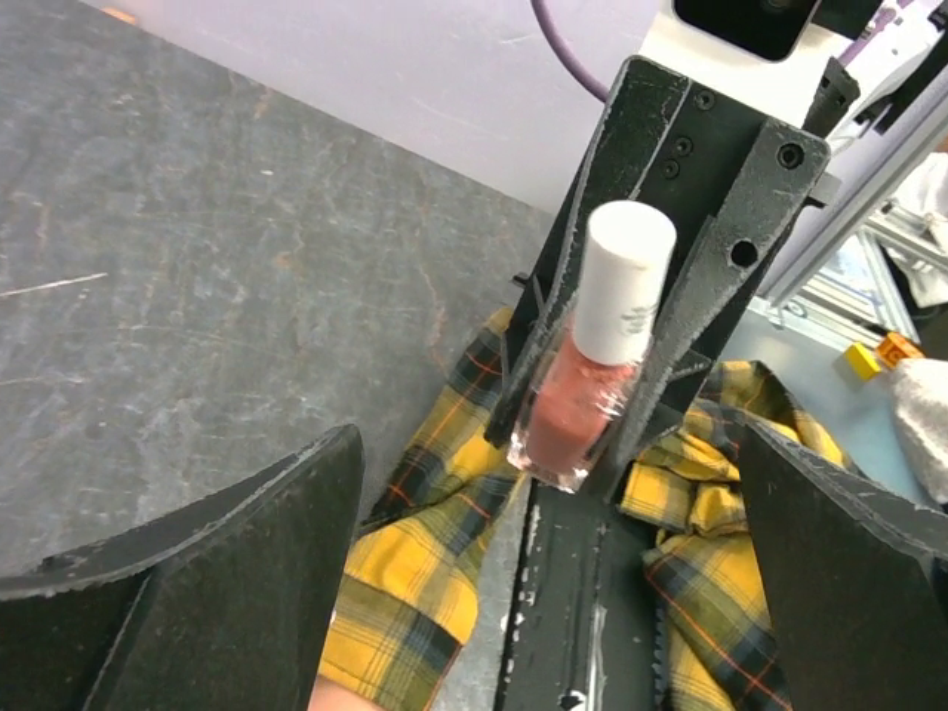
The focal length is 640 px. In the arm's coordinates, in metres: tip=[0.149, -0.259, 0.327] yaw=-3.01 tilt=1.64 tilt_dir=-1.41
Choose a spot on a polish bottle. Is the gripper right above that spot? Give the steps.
Polish bottle: pixel (587, 374)
Going straight down, the gripper lands at: (551, 436)
Offset right in the image ~ -0.001 m
Offset up in the image ~ 0.001 m
Image right, in the arm's axes = (cos(yaw), sin(yaw)) = (cos(-3.01), sin(-3.01)) = (-0.991, -0.131)
Image up, in the arm's axes = (-sin(yaw), cos(yaw)) = (0.131, -0.991)
Move = offset right * image right + offset up * image up = -0.001 * (-0.991, -0.131) + 0.001 * (0.131, -0.991) = (0.001, -0.001) m
New position = tip + move = (0.149, -0.259) + (0.001, -0.001) = (0.150, -0.260) m
Length of the move = sqrt(0.001**2 + (-0.001)**2) = 0.001 m
Lined up (within 0.02 m)? 0.001 < 0.02, so yes
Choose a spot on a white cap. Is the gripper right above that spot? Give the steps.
White cap: pixel (630, 243)
Going straight down, the gripper lands at: (551, 436)
Offset right in the image ~ -0.007 m (measured parallel to the ground, though from here the point appears right of the landing spot)
Offset up in the image ~ 0.004 m
Image right, in the arm's axes = (cos(yaw), sin(yaw)) = (cos(-3.01), sin(-3.01)) = (-0.991, -0.131)
Image up, in the arm's axes = (-sin(yaw), cos(yaw)) = (0.131, -0.991)
Move = offset right * image right + offset up * image up = -0.007 * (-0.991, -0.131) + 0.004 * (0.131, -0.991) = (0.007, -0.003) m
New position = tip + move = (0.149, -0.259) + (0.007, -0.003) = (0.156, -0.262) m
Length of the move = sqrt(0.007**2 + (-0.003)**2) = 0.008 m
Lined up (within 0.02 m)? 0.008 < 0.02, so yes
